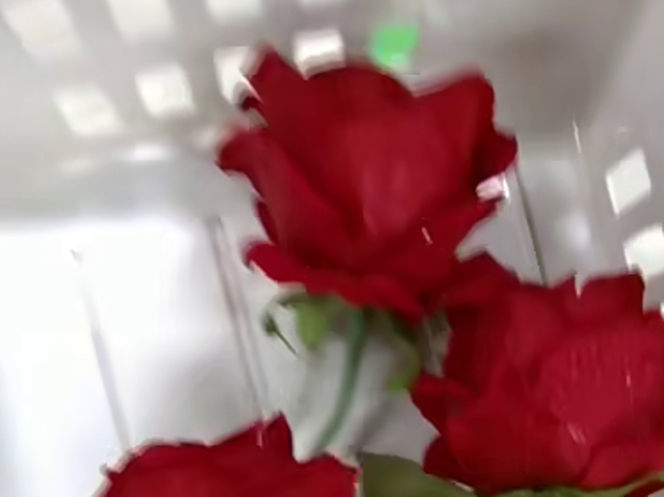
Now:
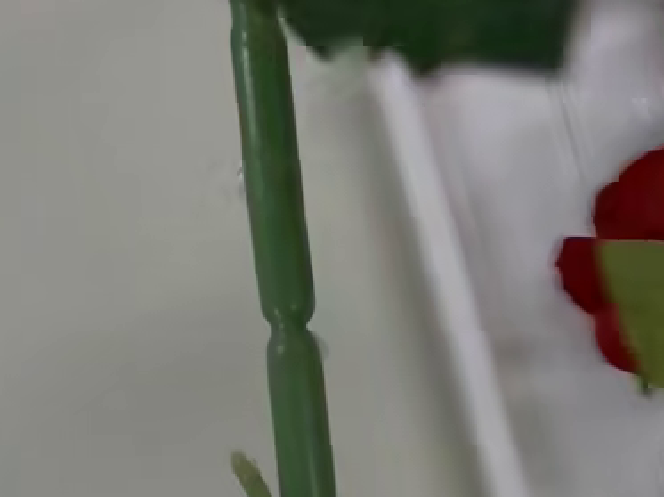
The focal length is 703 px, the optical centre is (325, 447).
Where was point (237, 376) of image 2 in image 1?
out of view
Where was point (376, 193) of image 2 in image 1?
out of view
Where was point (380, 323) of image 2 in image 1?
out of view
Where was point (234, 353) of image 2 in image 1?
out of view
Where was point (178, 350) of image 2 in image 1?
out of view
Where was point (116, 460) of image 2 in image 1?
out of view
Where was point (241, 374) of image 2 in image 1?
out of view
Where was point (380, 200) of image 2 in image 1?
out of view
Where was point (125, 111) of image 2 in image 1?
out of view
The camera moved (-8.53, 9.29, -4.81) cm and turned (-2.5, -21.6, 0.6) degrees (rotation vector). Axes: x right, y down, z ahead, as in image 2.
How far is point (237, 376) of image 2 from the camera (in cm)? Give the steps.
In image 1: out of view, so can't triangulate
Depth ~ 35.9 cm
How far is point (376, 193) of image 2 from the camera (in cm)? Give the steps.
In image 1: out of view, so can't triangulate
Depth ~ 33.3 cm
